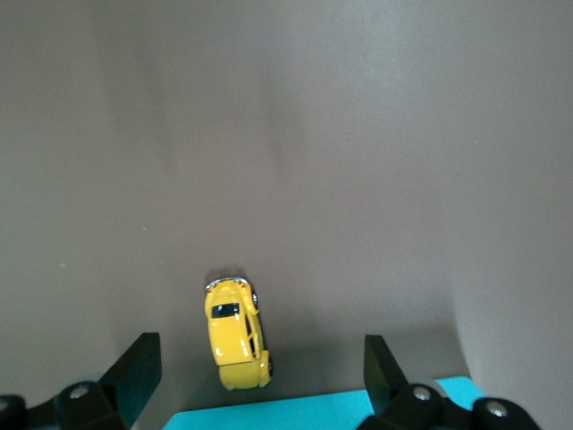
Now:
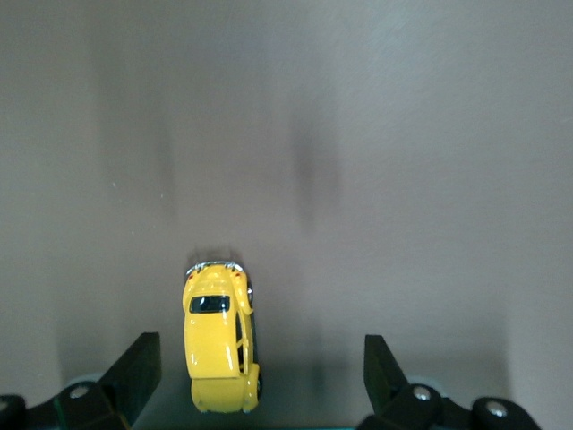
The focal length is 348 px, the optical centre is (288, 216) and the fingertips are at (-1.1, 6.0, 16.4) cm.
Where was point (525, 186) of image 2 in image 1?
[454, 195]
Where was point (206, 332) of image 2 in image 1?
[225, 331]
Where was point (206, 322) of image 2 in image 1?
[224, 324]
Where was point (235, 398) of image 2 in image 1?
[252, 377]
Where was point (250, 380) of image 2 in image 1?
[262, 362]
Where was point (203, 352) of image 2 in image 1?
[224, 346]
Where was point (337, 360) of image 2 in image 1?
[329, 341]
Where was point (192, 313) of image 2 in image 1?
[213, 318]
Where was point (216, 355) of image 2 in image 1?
[234, 347]
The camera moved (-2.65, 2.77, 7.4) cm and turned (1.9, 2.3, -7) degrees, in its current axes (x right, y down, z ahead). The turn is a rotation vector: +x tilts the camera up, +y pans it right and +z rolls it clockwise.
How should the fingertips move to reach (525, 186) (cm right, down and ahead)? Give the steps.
In image 1: (454, 195)
Lens distortion: small
Corrected for the turn = (454, 195) rotated by (-1.9, -2.3, 7) degrees = (438, 226)
Parallax in x = 438 - 525 = -87 px
Pixels from centre = 438 - 288 = 150 px
Depth = (focal length · move right - pixels from centre · move ahead) / parallax = (348 · (-2.65) - 150 · 7.4) / (-87) = (-922.2 - 1110) / (-87) = -2032.2 / (-87) = 23.4 cm
Right of the camera ≈ 16.2 cm
Down from the camera ≈ -2.0 cm
From the fingertips = (right, down, depth) - fingertips = (16.2, -2.0, 23.4) - (-1.1, 6.0, 16.4) = (17.3, -8.0, 7.0) cm
If I closed now, would that point be between the fingertips? no
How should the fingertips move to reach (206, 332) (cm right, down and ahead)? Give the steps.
In image 1: (225, 331)
Lens distortion: small
Corrected for the turn = (225, 331) rotated by (-1.9, -2.3, 7) degrees = (195, 335)
Parallax in x = 195 - 206 = -11 px
Pixels from centre = 195 - 288 = -93 px
Depth = (focal length · move right - pixels from centre · move ahead) / parallax = (348 · (-2.65) - (-93) · 7.4) / (-11) = (-922.2 - (-688.2)) / (-11) = -234 / (-11) = 21.3 cm
Right of the camera = (x - centre x) · depth / focal length = (206 - 288) · 21.3 / 348 = -5.0 cm
Down from the camera = (y - centre y) · depth / focal length = (332 - 216) · 21.3 / 348 = 7.1 cm
From the fingertips = (right, down, depth) - fingertips = (-5.0, 7.1, 21.3) - (-1.1, 6.0, 16.4) = (-3.9, 1.1, 4.9) cm
If I closed now, would that point be between the fingertips? no
